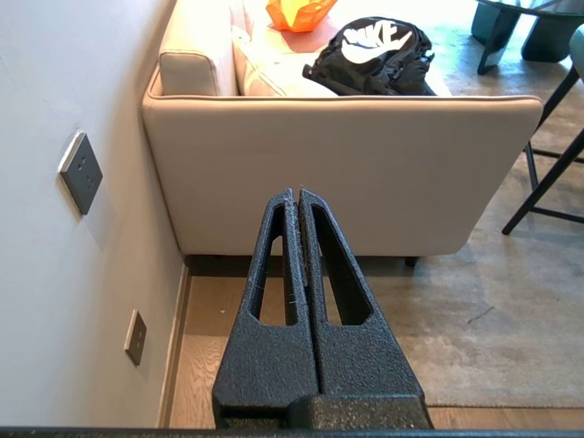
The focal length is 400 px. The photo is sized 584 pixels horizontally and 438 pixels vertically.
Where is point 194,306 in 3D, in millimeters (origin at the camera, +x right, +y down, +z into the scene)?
(-307, 276, 1223)

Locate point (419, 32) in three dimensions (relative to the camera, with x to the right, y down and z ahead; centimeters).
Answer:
(41.6, -61.3, 134.7)

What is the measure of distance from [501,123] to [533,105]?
6.6 centimetres

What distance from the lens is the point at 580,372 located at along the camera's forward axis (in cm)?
115.6

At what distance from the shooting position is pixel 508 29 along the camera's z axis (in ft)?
7.445

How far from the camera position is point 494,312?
4.147 feet

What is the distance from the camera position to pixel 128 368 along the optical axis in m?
0.738

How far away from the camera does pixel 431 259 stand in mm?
1385

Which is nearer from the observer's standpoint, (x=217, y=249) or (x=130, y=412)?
(x=130, y=412)

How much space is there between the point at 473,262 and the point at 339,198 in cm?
65.1

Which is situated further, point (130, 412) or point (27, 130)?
point (130, 412)

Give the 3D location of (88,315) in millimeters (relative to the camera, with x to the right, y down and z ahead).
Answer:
(-304, 144, 568)

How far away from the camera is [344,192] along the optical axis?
0.996m

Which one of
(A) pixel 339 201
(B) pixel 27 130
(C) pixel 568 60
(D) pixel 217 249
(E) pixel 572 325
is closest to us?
(B) pixel 27 130

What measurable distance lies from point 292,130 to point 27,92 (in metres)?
0.523

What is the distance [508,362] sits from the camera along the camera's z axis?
45.82 inches

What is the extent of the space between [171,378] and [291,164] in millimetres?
640

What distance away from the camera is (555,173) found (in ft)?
4.181

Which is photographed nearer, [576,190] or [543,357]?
[543,357]

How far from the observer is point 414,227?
1.109 m

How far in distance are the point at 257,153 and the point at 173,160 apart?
0.634 ft

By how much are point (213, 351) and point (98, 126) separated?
2.481 feet

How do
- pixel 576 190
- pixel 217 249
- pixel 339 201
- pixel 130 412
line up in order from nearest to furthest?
pixel 130 412 < pixel 339 201 < pixel 217 249 < pixel 576 190
